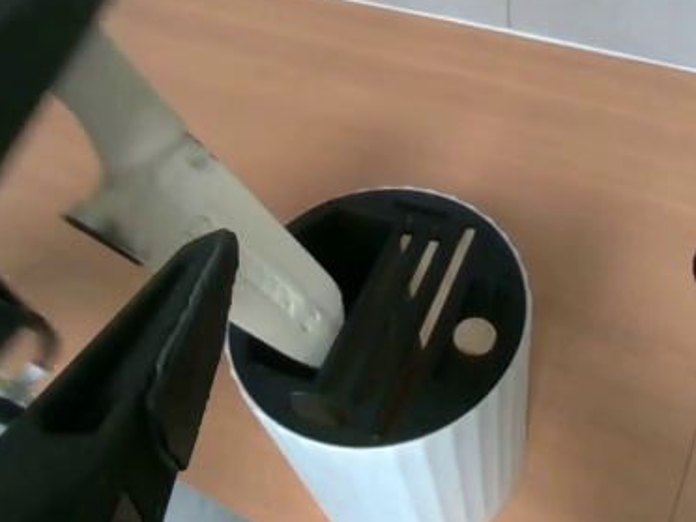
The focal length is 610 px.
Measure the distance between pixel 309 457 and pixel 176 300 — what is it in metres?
0.188

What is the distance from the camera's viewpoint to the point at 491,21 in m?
0.724

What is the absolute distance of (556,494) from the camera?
1.310 ft

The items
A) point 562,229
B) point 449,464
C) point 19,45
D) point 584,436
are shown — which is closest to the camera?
point 19,45

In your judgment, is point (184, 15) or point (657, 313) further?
point (184, 15)

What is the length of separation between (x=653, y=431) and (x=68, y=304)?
0.521m

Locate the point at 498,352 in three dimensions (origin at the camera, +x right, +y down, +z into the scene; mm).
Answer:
(67, 41, 266)

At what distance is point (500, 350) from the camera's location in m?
0.266

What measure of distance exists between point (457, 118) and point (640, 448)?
38.6cm

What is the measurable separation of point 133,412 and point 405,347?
7.99 inches

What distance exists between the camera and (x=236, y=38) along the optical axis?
2.745 feet

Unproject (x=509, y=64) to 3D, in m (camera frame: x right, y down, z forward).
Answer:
(0.188, -0.228, 0.686)

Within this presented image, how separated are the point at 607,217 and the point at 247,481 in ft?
1.221

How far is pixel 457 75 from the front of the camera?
2.273 ft

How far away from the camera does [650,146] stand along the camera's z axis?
56.4 centimetres

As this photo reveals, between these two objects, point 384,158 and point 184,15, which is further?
point 184,15

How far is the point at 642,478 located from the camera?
1.286 ft

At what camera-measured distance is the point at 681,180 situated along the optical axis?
1.743ft

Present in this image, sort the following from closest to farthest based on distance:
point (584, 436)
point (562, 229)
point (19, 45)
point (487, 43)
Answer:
point (19, 45) → point (584, 436) → point (562, 229) → point (487, 43)

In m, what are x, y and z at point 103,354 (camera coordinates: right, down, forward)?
(-0.034, 0.013, 0.090)

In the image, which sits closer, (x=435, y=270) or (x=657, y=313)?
(x=435, y=270)

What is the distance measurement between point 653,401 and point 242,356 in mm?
309

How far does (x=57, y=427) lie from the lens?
8.0 centimetres
